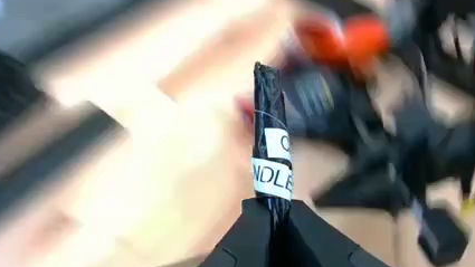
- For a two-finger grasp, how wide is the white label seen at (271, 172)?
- 1.1 cm.
